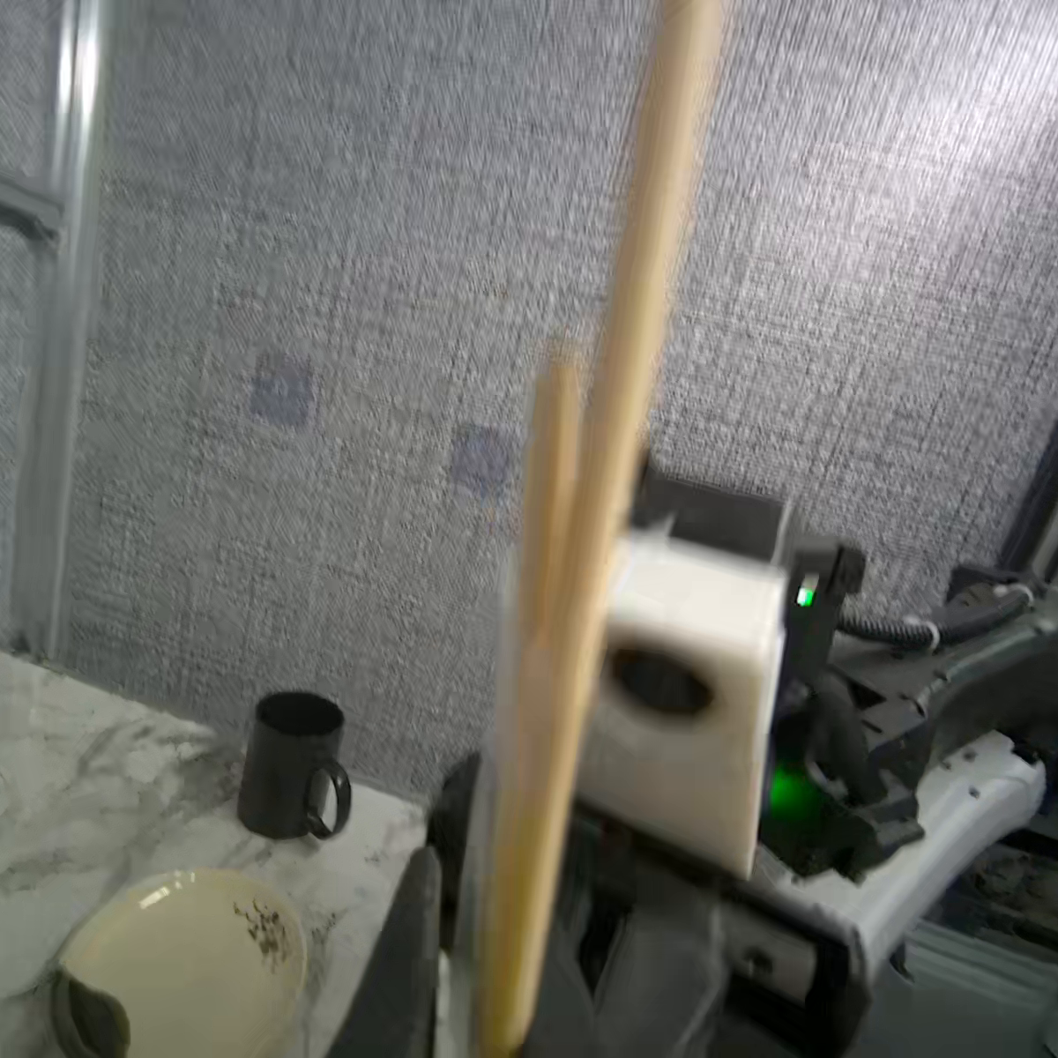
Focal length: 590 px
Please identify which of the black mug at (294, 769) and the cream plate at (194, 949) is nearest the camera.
cream plate
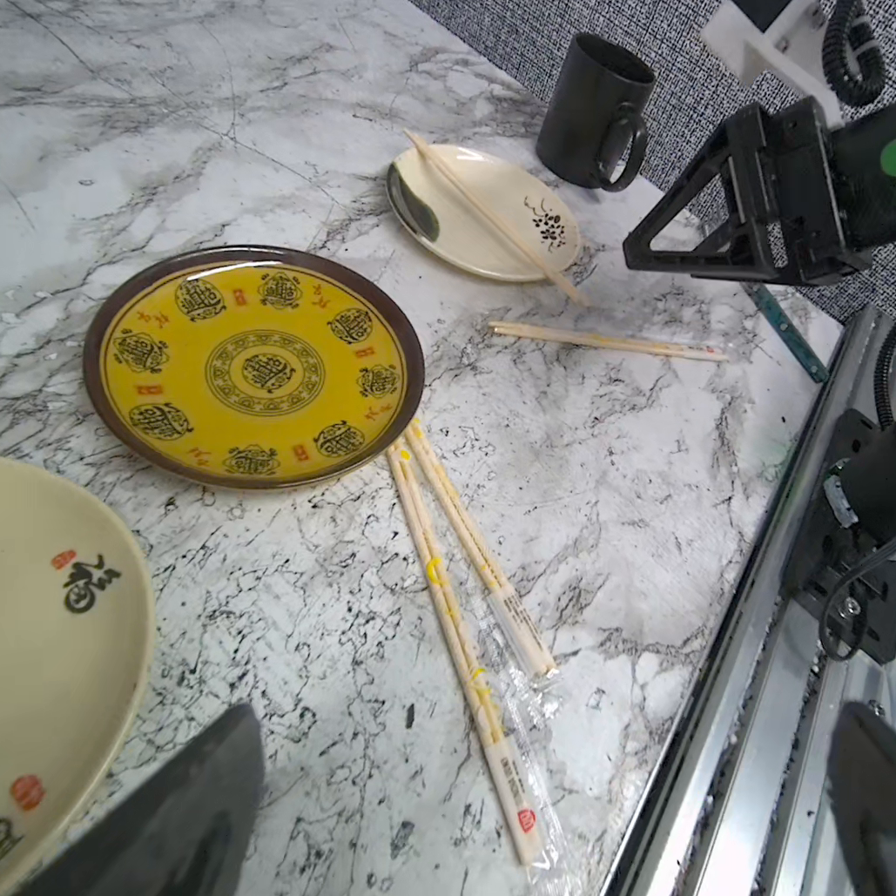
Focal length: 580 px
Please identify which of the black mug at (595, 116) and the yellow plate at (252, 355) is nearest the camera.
yellow plate
